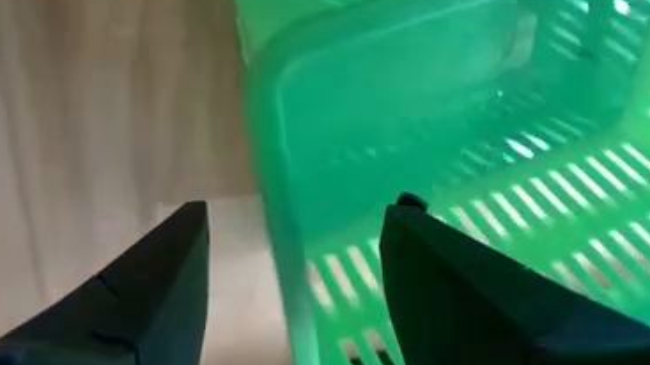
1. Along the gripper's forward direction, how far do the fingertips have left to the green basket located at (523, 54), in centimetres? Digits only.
6.5
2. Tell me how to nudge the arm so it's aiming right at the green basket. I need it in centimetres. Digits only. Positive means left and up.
[-7.0, 1.8]
